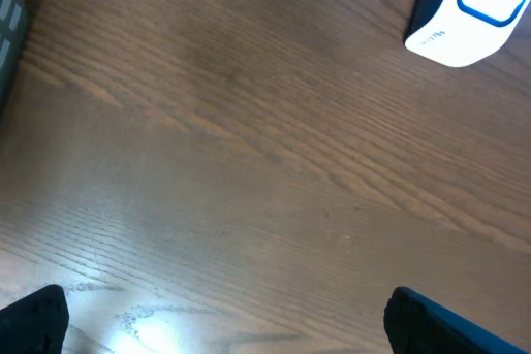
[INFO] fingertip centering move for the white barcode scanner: 25.1 cm right, 6.6 cm up
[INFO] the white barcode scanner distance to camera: 35.2 cm
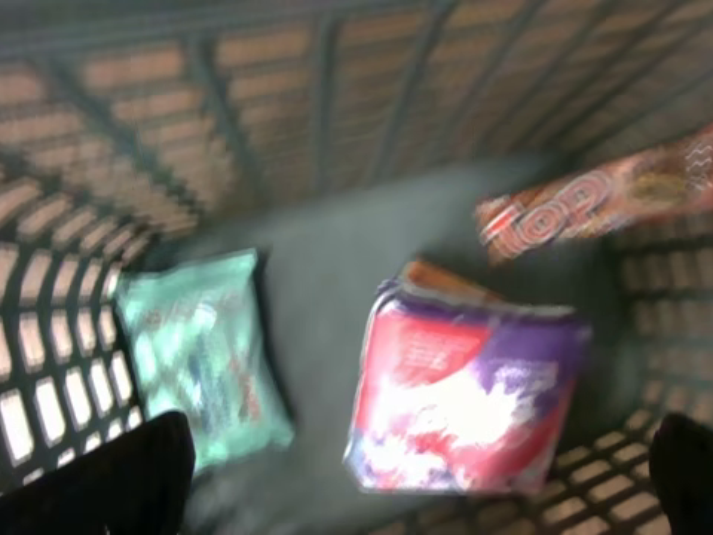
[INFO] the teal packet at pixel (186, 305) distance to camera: 31.9 cm
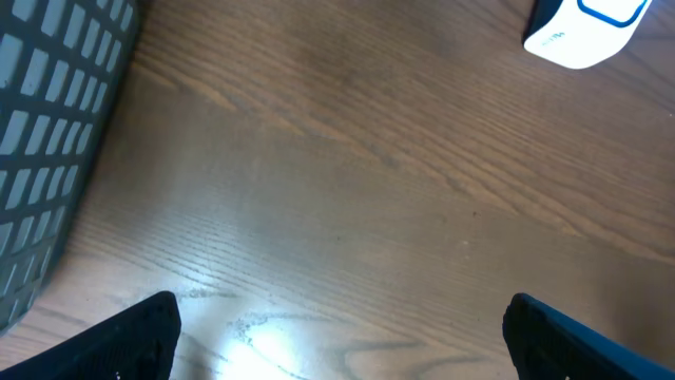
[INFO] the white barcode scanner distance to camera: 35.3 cm
